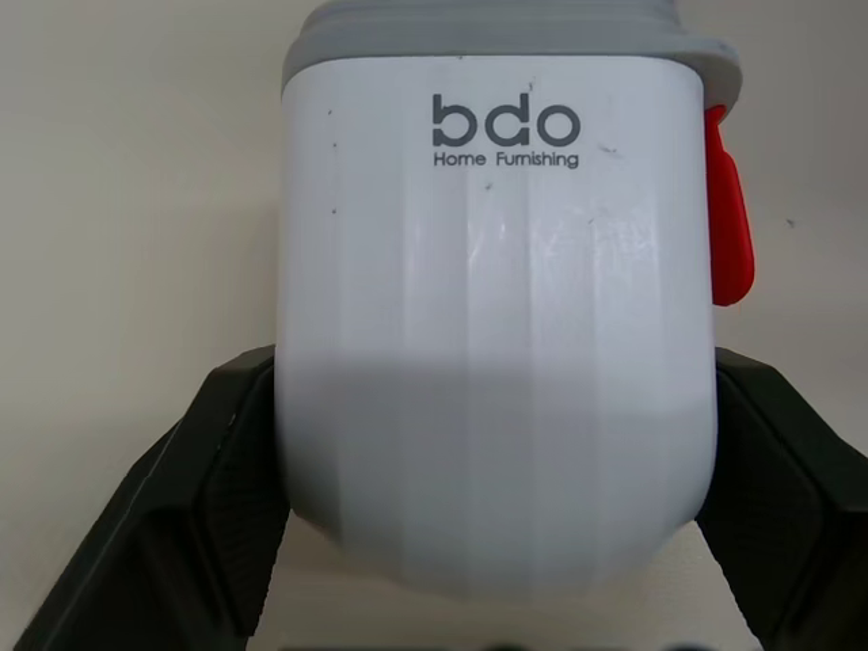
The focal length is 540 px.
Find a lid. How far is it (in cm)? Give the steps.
Location: (347, 27)
Opposite edges: (300, 35), (737, 56)
Size in pixels = √((737 - 300)² + (56 - 35)²) = 438 px
Physical size ≈ 6.2 cm
Distance from the camera = focal length · physical size / size in pixels = 540 · 6.2 / 438 = 7.6 cm
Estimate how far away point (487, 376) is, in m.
0.063
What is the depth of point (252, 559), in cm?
7.0
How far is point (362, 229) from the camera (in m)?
0.066
